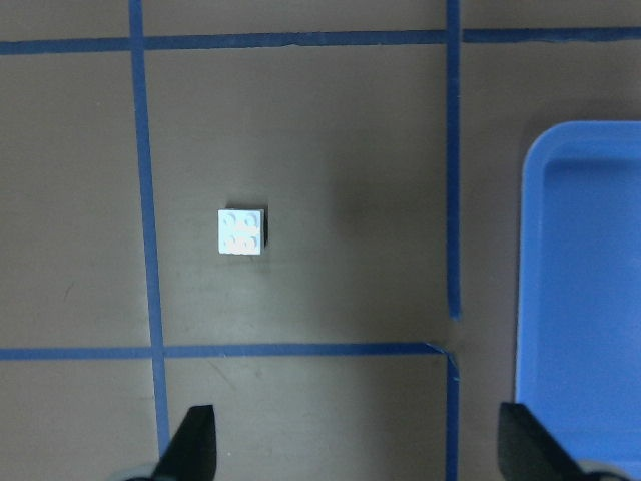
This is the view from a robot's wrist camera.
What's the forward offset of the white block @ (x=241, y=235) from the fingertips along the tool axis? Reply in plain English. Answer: Ignoring sideways offset, the white block @ (x=241, y=235) is ahead of the fingertips along the tool axis by 19.6 centimetres.
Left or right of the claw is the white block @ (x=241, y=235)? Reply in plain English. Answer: To line up with the white block @ (x=241, y=235), the gripper must shift left.
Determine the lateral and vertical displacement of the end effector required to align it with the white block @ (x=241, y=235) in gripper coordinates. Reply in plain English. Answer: The sideways and vertical offset from the gripper's axis to the white block @ (x=241, y=235) is 7.5 centimetres to the left and 4.0 centimetres up.
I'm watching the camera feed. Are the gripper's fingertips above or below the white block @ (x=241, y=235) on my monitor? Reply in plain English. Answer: In the photo, the gripper's fingertips are below the white block @ (x=241, y=235).
